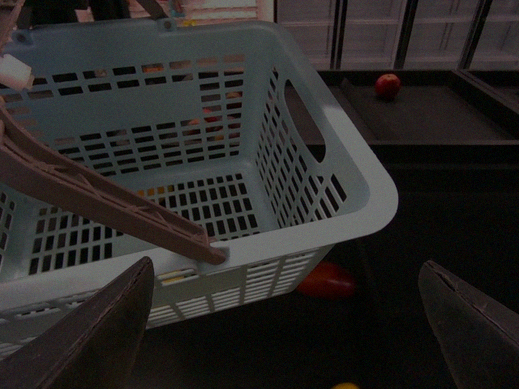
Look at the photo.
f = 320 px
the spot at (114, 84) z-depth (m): 0.355
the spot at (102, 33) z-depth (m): 0.320
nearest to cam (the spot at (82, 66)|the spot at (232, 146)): spot at (82, 66)
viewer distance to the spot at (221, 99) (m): 0.403
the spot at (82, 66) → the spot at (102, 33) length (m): 0.042
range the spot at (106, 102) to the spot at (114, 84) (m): 0.024
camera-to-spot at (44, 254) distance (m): 0.378
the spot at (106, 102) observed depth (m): 0.366
